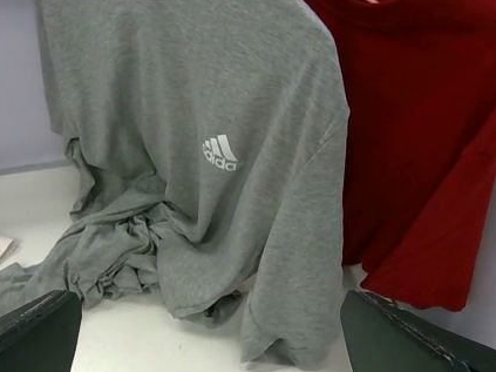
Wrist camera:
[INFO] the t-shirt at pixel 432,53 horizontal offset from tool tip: 0.169m right
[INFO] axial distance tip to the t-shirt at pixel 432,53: 0.253m
